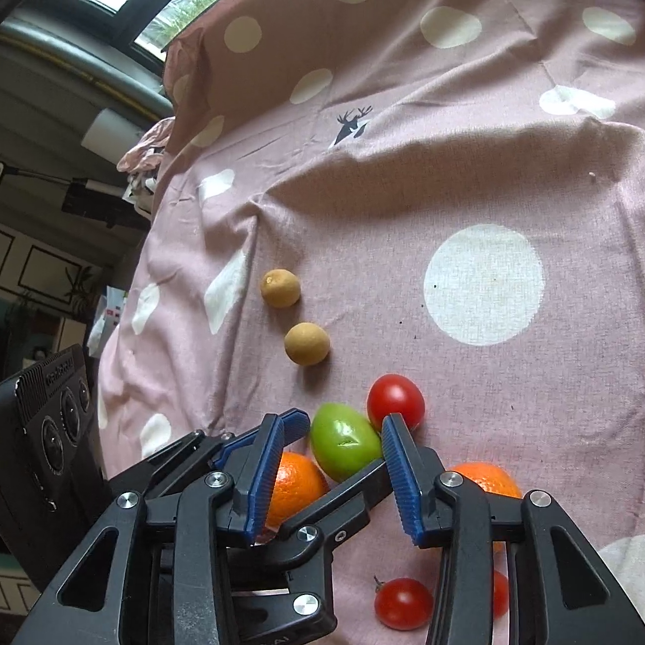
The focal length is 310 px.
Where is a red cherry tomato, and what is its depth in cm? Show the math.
Location: (393, 393)
Endpoints: (367, 403), (424, 401)
Apparent size = sqrt((424 - 367)**2 + (403 - 401)**2) = 57 px
Physical size ~ 2.6 cm
Distance from the camera = focal length * physical size / apparent size = 310 * 2.6 / 57 = 14.1 cm
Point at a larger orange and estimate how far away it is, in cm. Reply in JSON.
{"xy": [299, 485], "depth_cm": 13.7}
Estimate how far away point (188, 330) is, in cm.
26.5
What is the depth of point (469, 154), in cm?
14.0
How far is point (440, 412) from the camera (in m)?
0.142
